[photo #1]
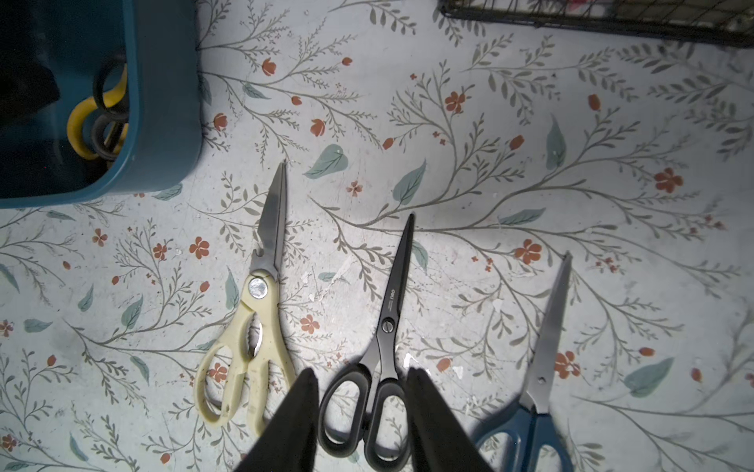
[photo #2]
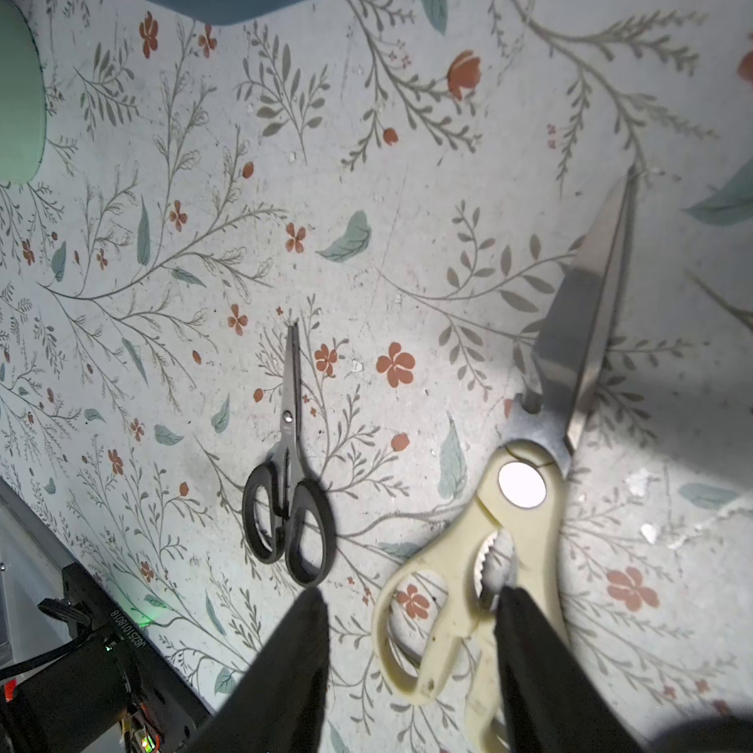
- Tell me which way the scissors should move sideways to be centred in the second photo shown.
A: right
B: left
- B
